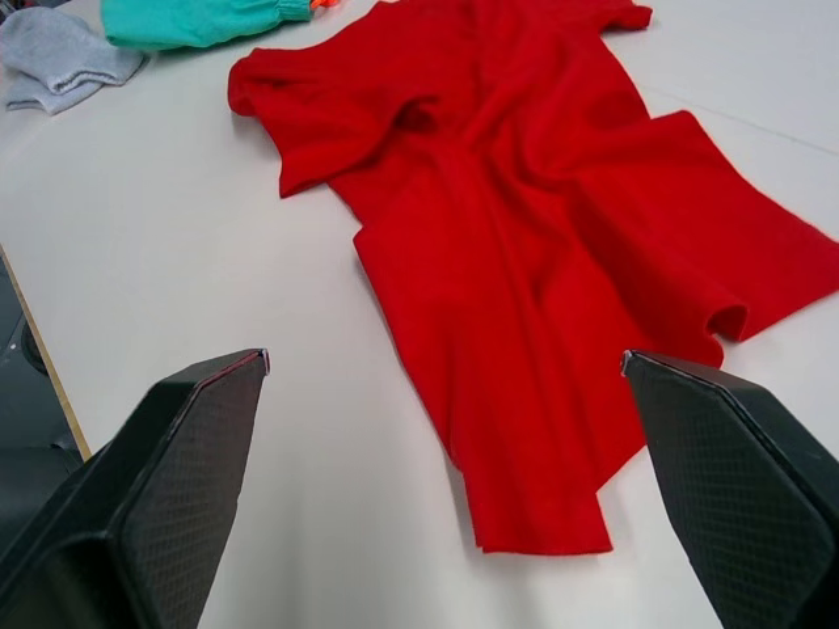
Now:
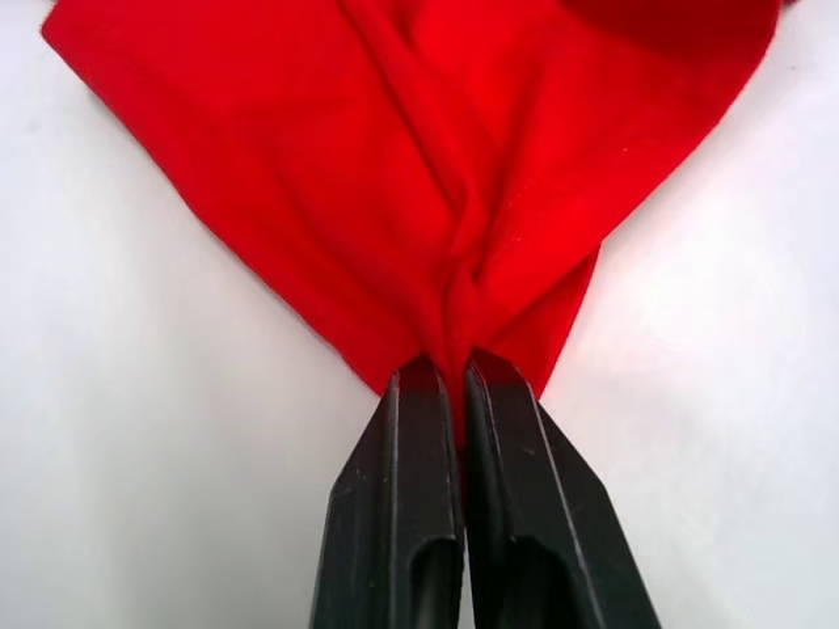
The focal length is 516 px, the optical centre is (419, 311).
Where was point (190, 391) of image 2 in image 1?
[358, 425]
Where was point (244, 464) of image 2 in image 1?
[379, 472]
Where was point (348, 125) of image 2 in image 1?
[483, 312]
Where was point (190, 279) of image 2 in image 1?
[373, 366]
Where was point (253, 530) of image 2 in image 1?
[376, 506]
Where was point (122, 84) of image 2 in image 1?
[368, 252]
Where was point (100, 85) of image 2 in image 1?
[357, 250]
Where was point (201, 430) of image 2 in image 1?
[359, 447]
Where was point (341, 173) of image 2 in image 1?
[474, 337]
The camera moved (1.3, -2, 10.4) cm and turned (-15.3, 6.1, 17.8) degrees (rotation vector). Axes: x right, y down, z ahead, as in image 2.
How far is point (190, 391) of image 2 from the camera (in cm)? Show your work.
Match in image 1: (358, 425)
Lens distortion: small
Corrected for the turn = (358, 425) rotated by (15.3, -6.1, -17.8) degrees = (321, 310)
Disparity in x = 321 - 190 = 131 px
Pixels from centre = 321 - 419 = -98 px
Depth = (focal length * move right - pixels from centre * move ahead) / disparity = (516 * 1.3 - (-98) * 10.4) / 131 = (670.8 - (-1019.2)) / 131 = 1690 / 131 = 12.9 cm
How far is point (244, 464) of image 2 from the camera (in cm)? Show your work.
Match in image 1: (379, 472)
Lens distortion: small
Corrected for the turn = (379, 472) rotated by (15.3, -6.1, -17.8) degrees = (356, 345)
Disparity in y = 345 - 464 = -119 px
Pixels from centre = 345 - 311 = 34 px
Depth = (focal length * move down - pixels from centre * move ahead) / disparity = (516 * (-2) - 34 * 10.4) / (-119) = (-1032 - 353.6) / (-119) = -1385.6 / (-119) = 11.6 cm
